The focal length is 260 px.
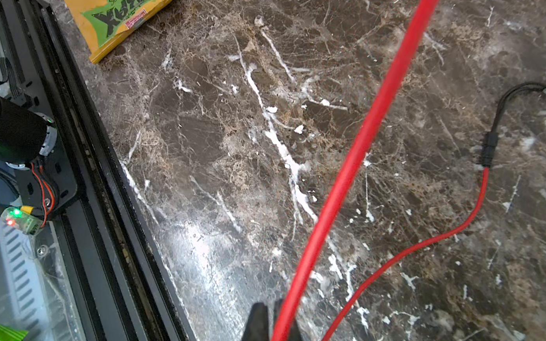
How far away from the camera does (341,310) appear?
230 millimetres

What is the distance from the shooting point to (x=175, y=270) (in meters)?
0.267

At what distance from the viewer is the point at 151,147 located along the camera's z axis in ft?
1.019

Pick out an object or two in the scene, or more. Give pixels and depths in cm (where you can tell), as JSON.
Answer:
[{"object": "black splitter", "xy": [488, 148], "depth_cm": 24.0}, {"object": "red cord", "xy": [369, 136]}]

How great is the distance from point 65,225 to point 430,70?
0.432 metres

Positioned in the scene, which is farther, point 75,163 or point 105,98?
point 105,98

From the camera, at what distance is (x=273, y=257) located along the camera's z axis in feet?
0.827

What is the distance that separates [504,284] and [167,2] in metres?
0.469

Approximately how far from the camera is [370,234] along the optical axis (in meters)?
0.241

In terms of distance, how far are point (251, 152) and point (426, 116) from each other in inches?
7.04

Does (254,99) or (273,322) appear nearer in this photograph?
(273,322)

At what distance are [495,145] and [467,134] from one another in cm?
2.3

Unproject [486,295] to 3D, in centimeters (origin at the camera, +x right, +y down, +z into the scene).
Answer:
(17.1, 9.4, 21.4)

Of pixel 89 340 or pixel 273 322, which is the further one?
pixel 89 340

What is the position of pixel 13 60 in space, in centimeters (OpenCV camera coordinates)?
(-39.5, -15.7, 39.3)

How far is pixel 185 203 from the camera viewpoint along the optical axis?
28.3 cm

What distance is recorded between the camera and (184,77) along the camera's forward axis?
32.8cm

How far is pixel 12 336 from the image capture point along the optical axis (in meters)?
0.254
